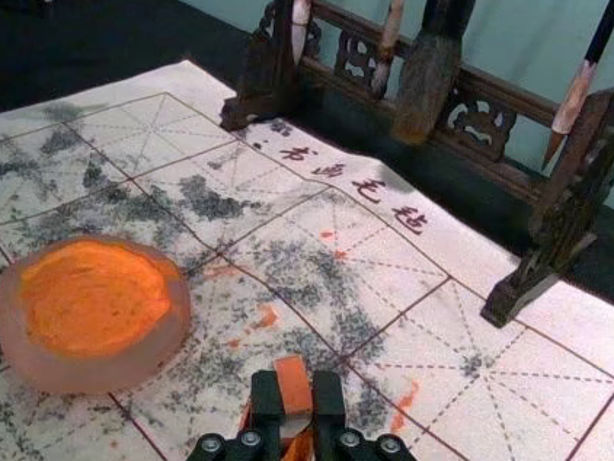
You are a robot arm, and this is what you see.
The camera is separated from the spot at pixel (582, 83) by 0.279 m.
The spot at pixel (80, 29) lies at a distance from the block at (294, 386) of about 0.553 m.
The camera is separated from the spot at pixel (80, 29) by 0.586 m.
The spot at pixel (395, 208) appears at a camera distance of 0.385 m.
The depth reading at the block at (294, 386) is 0.158 m.
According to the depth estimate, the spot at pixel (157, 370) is 0.270 m from the camera.
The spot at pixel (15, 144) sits 0.406 m from the camera.
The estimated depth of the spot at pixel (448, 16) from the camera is 0.308 m.
